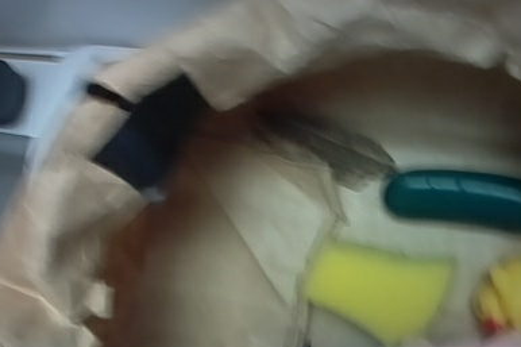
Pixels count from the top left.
small yellow duck (x, y) = (513, 297)
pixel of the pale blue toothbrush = Pale blue toothbrush not found
